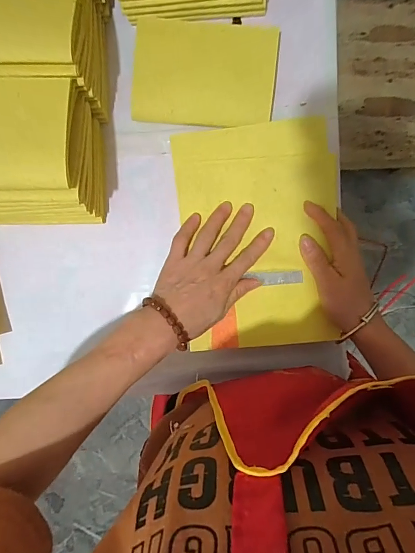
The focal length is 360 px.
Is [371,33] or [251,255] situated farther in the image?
[371,33]

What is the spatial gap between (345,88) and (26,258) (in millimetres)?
1197

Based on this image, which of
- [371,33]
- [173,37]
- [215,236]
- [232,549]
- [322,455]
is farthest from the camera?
[371,33]

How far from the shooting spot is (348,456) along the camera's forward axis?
0.678ft

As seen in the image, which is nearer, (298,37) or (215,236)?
(215,236)

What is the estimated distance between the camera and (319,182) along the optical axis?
366 mm

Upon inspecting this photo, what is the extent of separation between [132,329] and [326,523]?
0.216m

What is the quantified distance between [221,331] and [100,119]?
0.926 feet

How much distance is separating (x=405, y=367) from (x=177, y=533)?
0.257 meters

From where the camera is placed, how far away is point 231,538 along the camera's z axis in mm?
169

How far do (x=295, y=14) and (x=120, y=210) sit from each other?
30.6 cm

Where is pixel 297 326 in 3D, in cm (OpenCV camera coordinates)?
(9.7, 5.4, 38.8)

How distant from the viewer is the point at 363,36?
3.821 feet

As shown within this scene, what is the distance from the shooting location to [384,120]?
1.157m

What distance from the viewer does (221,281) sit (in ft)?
1.162

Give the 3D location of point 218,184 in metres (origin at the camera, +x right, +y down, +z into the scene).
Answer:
(0.012, -0.097, 0.383)

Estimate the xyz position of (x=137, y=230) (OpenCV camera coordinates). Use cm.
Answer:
(-8.7, -5.8, 45.4)

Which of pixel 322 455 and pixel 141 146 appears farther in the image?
pixel 141 146

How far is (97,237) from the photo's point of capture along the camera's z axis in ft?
1.507

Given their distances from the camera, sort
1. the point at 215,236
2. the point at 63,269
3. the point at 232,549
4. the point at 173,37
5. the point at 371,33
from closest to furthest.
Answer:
the point at 232,549 < the point at 215,236 < the point at 173,37 < the point at 63,269 < the point at 371,33

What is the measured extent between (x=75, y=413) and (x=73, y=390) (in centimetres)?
1.9

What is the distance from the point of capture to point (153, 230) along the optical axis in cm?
45.1

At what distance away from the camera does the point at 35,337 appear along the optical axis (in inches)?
18.66
